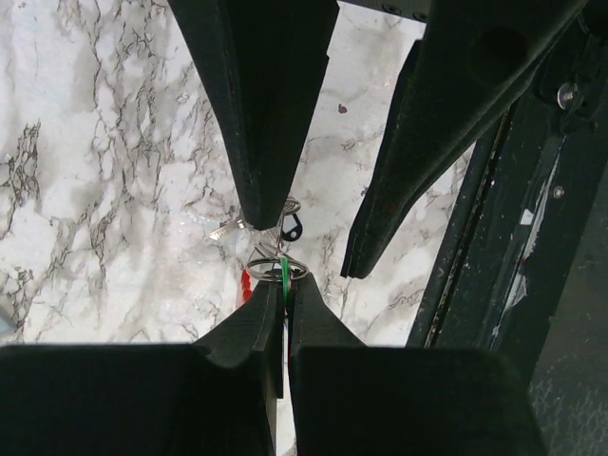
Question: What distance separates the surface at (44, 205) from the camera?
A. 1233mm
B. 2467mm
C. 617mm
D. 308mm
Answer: D

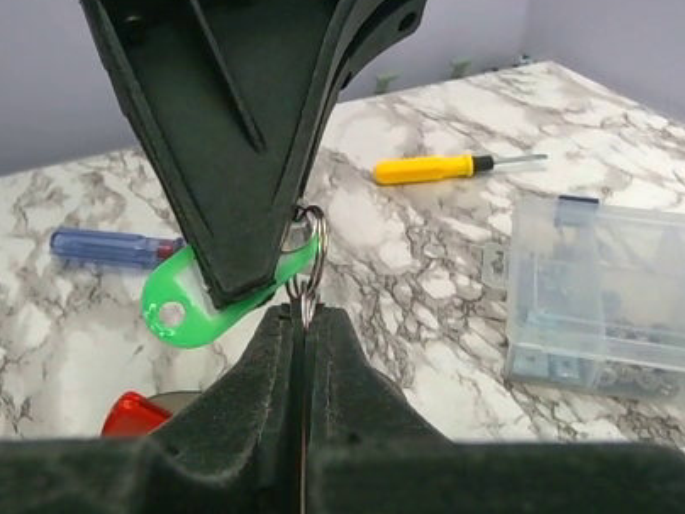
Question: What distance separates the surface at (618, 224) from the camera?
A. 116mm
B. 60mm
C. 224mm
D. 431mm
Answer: D

